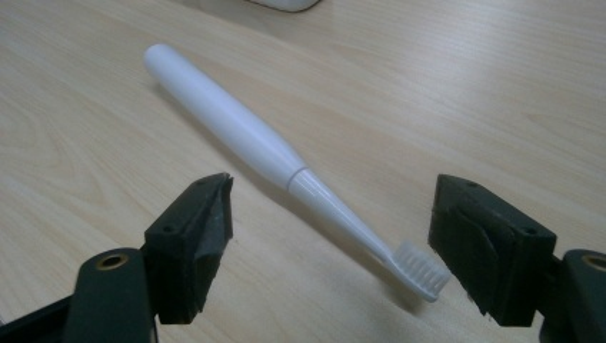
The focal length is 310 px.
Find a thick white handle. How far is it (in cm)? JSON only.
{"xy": [245, 133], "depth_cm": 16.9}
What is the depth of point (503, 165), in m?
0.178
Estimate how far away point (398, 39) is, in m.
0.249
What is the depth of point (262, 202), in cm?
17.2
